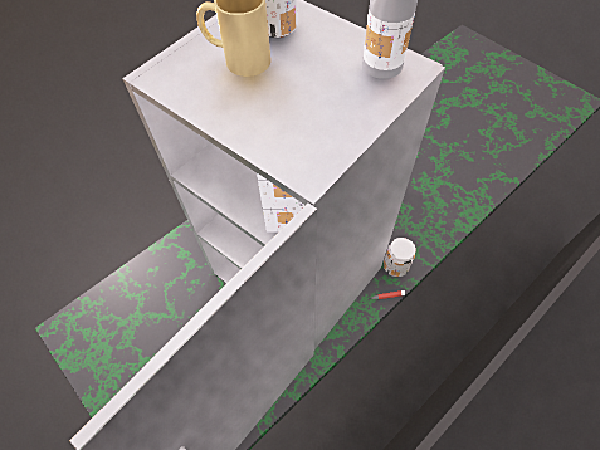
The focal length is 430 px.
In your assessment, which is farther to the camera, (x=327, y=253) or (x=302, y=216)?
(x=327, y=253)

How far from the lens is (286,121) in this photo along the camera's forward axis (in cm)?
59.2

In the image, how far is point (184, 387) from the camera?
50.0 centimetres

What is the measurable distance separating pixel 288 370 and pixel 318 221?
1.600 ft

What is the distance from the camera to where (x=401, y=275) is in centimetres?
118.0

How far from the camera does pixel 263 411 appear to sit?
0.97 m

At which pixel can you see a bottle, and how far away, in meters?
[390,20], 0.556 meters

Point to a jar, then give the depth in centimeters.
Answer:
(399,257), 110.5 centimeters

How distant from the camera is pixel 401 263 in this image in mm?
1116

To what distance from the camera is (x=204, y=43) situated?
683 mm

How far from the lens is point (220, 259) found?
1.17 metres

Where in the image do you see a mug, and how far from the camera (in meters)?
[240,29], 0.577 meters

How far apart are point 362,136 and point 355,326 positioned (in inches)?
26.19

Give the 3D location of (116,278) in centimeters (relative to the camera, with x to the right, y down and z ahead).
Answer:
(-51.4, 15.1, 120.4)

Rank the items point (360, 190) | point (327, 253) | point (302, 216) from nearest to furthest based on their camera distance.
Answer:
point (302, 216), point (360, 190), point (327, 253)

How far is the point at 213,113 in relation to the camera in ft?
1.98

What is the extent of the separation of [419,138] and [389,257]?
0.45 m

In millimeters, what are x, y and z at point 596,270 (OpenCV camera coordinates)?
(1371, 214, 1986)

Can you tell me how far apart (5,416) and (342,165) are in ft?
6.21

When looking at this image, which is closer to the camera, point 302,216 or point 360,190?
point 302,216
